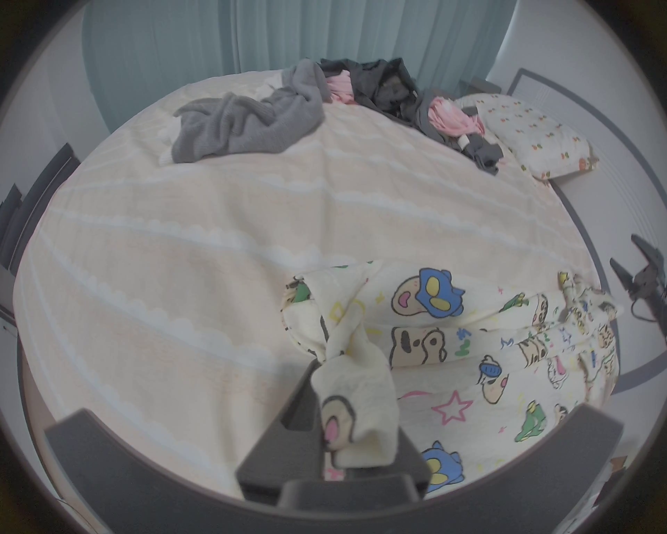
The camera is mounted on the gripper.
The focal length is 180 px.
<question>i need the depth for point 473,264
Measure in mm.</question>
<answer>roughly 147 mm</answer>
<question>Distance of point 407,243 from the lens? Measure in mm.</question>
<answer>roughly 147 mm</answer>
<question>Tell me which of point 178,261 and point 230,166 sits nearer to the lens.</question>
<answer>point 178,261</answer>
